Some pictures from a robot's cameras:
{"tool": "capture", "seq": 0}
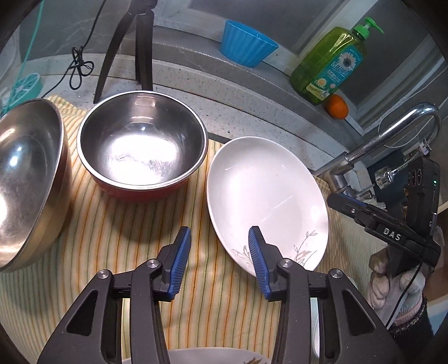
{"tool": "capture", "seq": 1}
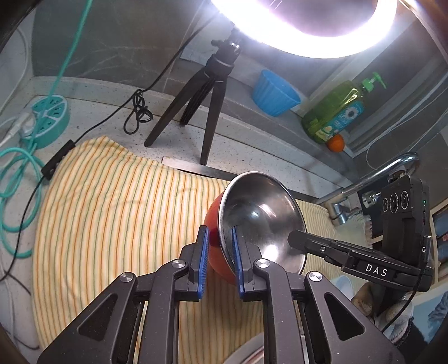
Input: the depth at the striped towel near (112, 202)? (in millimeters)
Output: 178
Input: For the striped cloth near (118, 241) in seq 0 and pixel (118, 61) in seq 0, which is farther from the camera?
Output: pixel (118, 61) in seq 0
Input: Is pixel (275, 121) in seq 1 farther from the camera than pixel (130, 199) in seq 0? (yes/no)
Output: Yes
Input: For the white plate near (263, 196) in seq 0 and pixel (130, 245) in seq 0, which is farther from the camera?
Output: white plate near (263, 196) in seq 0
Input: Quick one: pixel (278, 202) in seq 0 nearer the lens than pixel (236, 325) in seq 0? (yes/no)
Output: No
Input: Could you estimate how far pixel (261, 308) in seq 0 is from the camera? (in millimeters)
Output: 150
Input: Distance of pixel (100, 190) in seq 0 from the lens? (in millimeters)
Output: 136
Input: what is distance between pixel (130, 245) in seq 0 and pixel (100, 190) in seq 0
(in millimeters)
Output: 61
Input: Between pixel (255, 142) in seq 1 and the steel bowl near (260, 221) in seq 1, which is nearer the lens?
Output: steel bowl near (260, 221) in seq 1
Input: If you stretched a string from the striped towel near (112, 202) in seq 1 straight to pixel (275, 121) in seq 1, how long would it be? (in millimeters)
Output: 351
